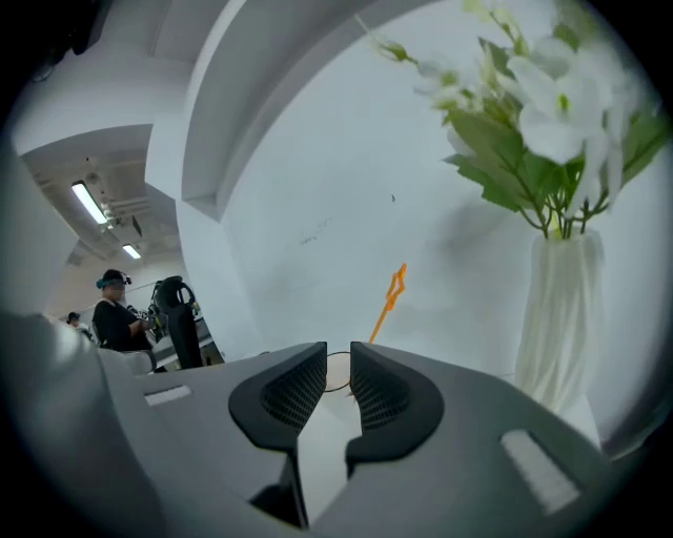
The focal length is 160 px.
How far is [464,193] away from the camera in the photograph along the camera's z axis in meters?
0.133

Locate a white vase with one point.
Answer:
[556,316]

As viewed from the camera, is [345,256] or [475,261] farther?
[345,256]

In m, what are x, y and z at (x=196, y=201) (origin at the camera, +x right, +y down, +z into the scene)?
(-0.662, -0.303, 0.561)

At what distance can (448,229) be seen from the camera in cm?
15.4

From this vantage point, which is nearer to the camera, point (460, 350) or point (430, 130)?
point (430, 130)

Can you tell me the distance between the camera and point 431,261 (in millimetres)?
175

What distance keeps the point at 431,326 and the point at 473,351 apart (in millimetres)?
71

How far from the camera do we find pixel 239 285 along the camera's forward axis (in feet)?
2.128

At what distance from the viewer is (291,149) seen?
0.258 metres

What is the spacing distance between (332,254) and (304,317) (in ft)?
0.649

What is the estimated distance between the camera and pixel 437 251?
167mm

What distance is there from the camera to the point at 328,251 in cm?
27.1

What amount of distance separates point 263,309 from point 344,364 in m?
0.367

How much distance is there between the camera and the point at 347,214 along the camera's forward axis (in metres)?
0.228

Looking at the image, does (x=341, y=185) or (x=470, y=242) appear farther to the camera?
(x=341, y=185)

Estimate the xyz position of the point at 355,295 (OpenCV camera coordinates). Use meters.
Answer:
(0.029, 0.049, 0.259)

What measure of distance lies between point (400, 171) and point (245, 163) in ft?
1.429

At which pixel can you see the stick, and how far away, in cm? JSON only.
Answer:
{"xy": [389, 305], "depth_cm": 22.5}
